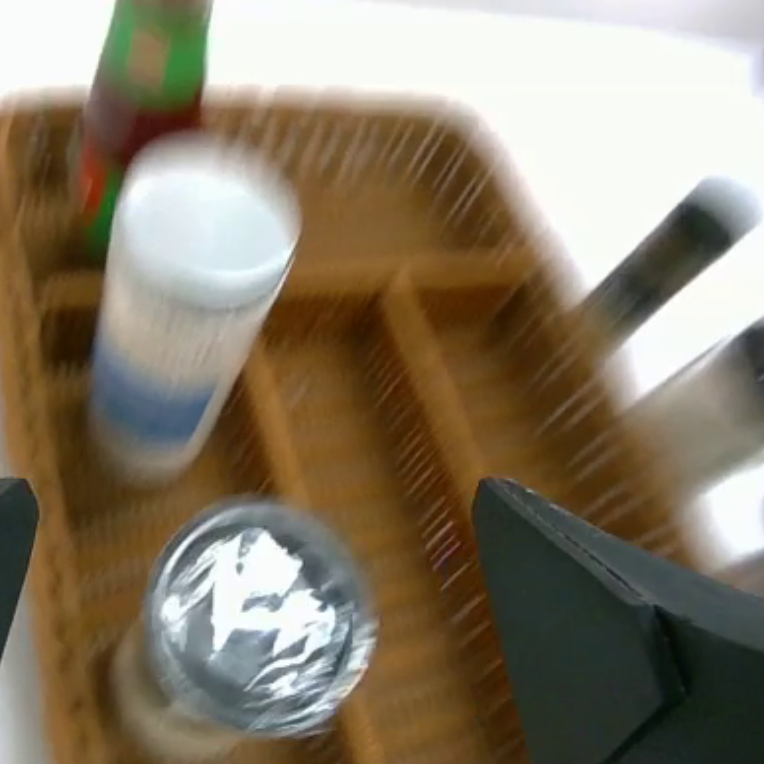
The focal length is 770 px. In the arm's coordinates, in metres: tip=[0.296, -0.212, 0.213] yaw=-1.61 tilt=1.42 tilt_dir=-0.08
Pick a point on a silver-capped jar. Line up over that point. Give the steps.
Silver-capped jar: pixel (251, 621)
Going straight down, the gripper lands at: (191, 592)
Gap right in the picture ≈ 0.016 m
Gap up in the picture ≈ -0.006 m
Picture right, in the arm's axes = (cos(yaw), sin(yaw)) = (cos(-1.61), sin(-1.61)) = (-0.039, -0.999)
Picture up, in the arm's axes = (-sin(yaw), cos(yaw)) = (0.999, -0.039)
Move = gap right × picture right + gap up × picture up = 0.016 × (-0.039, -0.999) + (-0.006) × (0.999, -0.039) = (-0.007, -0.016) m
New position = tip + move = (0.296, -0.212) + (-0.007, -0.016) = (0.289, -0.228) m
Distance to move = √((-0.007)² + (-0.016)²) = 0.017 m
Lined up before moving (within 0.02 m)? 0.017 < 0.02, so yes
